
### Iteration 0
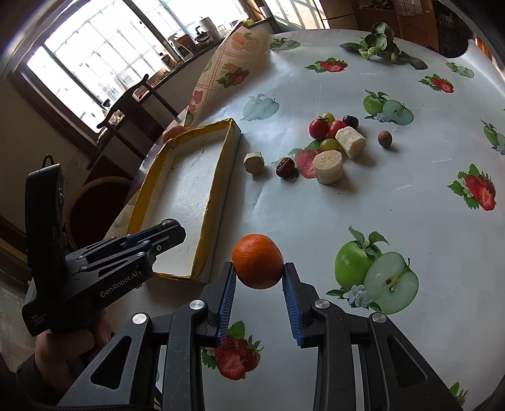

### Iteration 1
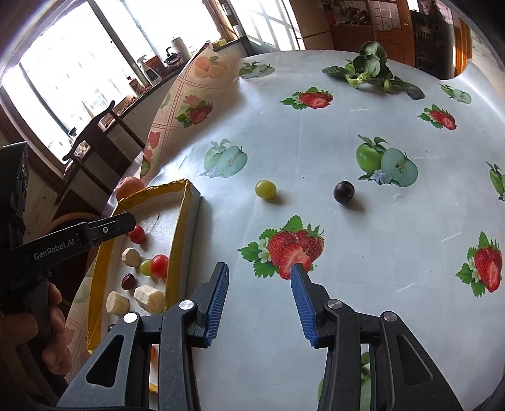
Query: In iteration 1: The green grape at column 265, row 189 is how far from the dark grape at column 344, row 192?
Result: It's about 9.6 centimeters.
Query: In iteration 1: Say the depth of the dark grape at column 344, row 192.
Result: The dark grape at column 344, row 192 sits about 19.8 centimeters away.
